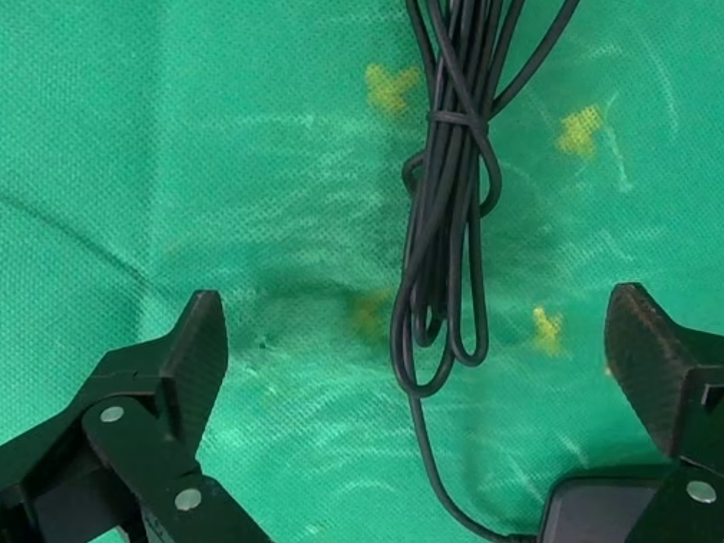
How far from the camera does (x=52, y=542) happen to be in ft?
0.32

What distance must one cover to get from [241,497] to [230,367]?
41 mm

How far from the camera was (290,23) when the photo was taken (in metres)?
0.16

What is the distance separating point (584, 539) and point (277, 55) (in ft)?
0.56

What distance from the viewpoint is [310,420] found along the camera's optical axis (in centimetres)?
18.2

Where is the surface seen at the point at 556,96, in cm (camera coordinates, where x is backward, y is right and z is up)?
(-17.3, 5.4, 4.9)

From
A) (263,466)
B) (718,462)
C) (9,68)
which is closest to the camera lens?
(718,462)

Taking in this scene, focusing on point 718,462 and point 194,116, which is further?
point 194,116

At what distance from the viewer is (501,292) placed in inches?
7.21

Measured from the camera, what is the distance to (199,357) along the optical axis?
13.0 cm

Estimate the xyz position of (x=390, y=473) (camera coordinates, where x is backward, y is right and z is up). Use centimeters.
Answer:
(-19.0, 0.9, -6.2)

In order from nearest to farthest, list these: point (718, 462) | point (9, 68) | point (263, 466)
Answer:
point (718, 462), point (9, 68), point (263, 466)

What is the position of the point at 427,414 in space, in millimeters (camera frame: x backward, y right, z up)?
(-188, 20, -43)

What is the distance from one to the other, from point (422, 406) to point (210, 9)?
0.12 m

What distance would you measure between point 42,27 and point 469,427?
0.16 metres

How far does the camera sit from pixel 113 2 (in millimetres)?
148

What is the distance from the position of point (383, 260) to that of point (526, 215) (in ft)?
0.14

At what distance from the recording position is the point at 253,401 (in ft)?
0.58

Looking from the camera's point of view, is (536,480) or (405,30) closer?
(405,30)

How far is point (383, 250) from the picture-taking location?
0.569ft

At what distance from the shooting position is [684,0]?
0.572ft

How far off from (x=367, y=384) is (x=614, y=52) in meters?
0.12

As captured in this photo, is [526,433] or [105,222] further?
[526,433]
